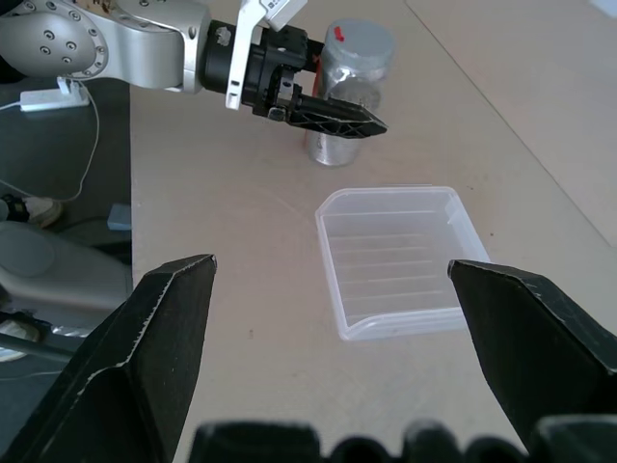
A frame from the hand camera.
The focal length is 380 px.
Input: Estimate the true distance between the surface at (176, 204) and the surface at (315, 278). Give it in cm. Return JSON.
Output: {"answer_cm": 13.2}
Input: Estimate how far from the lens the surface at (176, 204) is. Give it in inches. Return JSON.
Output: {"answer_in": 12.6}
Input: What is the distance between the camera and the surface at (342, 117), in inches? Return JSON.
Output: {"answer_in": 11.1}
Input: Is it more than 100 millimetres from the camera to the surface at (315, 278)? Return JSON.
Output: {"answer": true}
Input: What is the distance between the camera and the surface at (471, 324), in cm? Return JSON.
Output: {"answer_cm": 9.6}
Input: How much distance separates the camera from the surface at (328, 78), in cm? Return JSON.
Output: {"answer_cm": 28.9}
